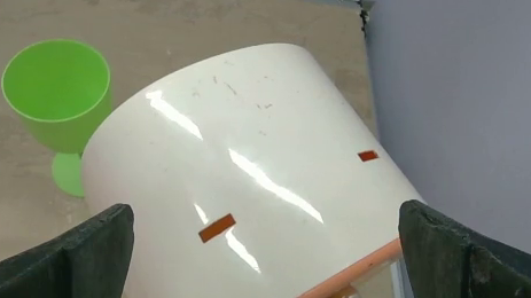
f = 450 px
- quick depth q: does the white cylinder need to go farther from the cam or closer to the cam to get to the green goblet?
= farther
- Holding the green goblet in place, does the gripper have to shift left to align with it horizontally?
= Yes
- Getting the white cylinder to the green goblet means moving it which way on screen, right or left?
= left
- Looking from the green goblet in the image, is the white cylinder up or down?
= down
